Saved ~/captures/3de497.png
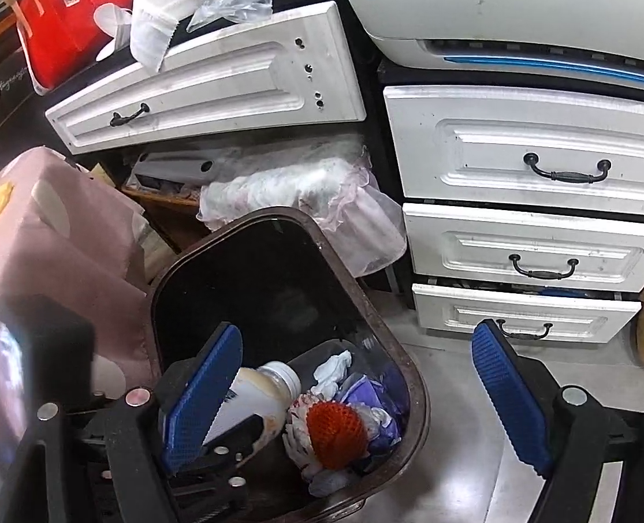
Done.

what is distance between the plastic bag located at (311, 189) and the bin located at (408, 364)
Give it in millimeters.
~295 mm
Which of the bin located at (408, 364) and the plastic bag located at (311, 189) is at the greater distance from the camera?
the plastic bag
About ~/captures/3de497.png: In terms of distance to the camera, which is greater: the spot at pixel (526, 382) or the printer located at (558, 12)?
the printer located at (558, 12)
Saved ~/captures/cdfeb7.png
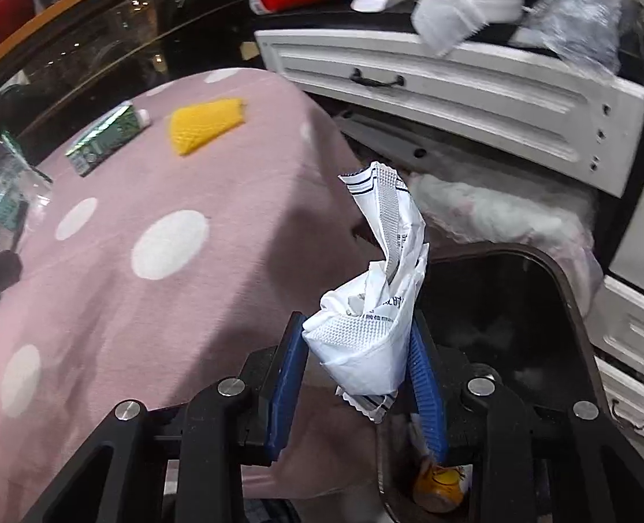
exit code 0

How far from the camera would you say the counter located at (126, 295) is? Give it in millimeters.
~221 mm
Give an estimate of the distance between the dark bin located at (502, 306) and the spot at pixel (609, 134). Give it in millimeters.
~255 mm
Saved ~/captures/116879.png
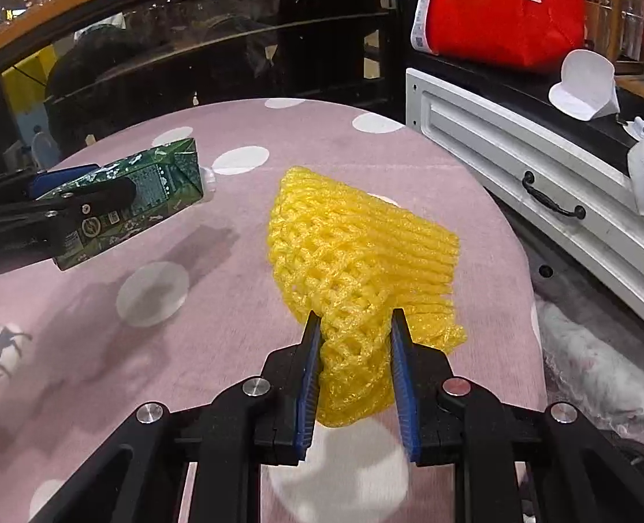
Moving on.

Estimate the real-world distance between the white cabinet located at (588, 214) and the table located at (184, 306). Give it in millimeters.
~451 mm
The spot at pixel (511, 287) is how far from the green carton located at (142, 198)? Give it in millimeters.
~249 mm
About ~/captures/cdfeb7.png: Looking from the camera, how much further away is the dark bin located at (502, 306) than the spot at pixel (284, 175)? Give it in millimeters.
~157 mm
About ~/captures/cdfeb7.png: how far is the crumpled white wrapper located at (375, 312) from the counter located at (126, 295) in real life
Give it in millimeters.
~190 mm
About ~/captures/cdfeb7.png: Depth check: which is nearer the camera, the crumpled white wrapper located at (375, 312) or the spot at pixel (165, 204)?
the crumpled white wrapper located at (375, 312)
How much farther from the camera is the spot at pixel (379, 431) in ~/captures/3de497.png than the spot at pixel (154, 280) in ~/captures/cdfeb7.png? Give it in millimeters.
192 mm
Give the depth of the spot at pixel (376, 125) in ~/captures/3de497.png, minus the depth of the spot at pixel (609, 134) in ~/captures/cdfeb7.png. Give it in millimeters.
149 mm
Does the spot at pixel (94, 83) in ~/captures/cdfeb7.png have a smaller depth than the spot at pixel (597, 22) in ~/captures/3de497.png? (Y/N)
N
